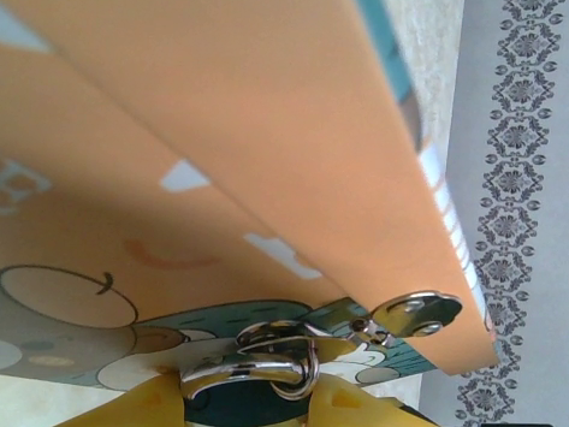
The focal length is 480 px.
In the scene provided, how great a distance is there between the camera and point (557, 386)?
2.034ft

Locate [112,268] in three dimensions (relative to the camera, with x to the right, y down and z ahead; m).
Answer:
(-0.022, 0.007, 0.059)

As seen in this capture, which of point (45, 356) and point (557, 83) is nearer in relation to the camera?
point (45, 356)

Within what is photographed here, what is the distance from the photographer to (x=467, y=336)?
0.085 meters

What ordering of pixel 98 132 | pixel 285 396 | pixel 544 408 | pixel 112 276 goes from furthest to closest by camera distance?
pixel 544 408, pixel 285 396, pixel 112 276, pixel 98 132

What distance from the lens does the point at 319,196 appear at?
4.9cm

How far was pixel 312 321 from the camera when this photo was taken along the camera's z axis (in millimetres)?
78

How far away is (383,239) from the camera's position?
0.182 feet

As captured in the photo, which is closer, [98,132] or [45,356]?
[98,132]

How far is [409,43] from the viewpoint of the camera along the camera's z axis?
0.446 metres

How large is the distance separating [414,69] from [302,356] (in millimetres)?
435

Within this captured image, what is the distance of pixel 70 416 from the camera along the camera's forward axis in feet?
0.505

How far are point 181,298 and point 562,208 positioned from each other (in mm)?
671

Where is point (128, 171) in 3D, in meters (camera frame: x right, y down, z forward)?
(-0.015, -0.004, 0.044)

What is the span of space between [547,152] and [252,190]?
688mm

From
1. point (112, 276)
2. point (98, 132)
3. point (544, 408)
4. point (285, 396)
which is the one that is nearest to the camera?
point (98, 132)

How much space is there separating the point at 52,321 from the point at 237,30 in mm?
60

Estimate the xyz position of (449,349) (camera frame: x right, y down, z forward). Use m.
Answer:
(0.031, 0.026, 0.091)

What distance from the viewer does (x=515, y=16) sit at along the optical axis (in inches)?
26.15

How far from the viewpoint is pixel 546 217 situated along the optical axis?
25.07 inches

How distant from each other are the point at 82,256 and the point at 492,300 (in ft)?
2.252

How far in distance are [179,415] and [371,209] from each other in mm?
47

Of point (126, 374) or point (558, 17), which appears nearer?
point (126, 374)
